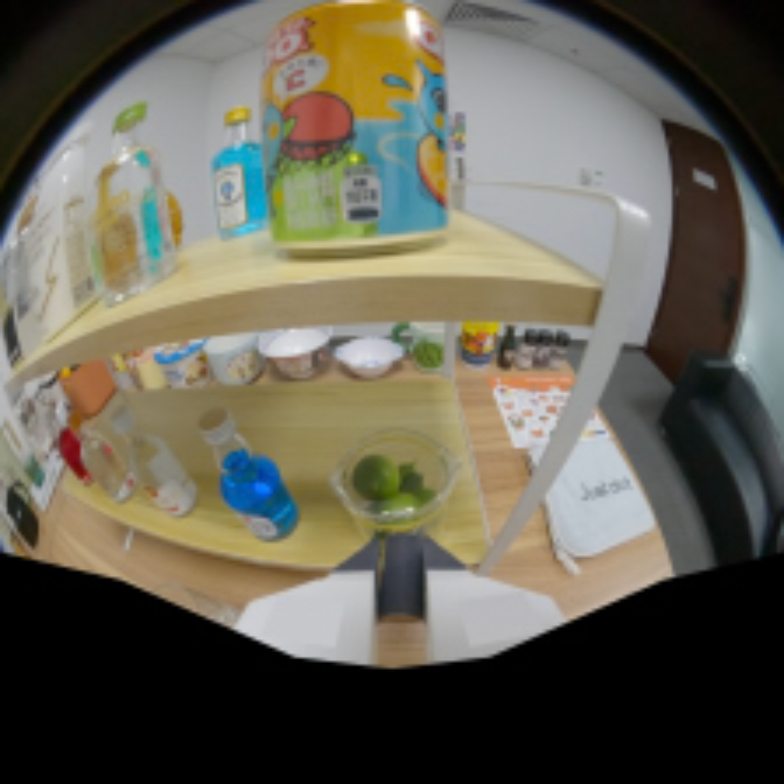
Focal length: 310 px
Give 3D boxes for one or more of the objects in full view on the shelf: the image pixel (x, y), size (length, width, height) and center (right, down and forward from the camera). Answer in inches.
1. blue liquid bottle: [250, 484], [1.4, 1.0, 3.8], [-3.1, 2.2, 6.1] in

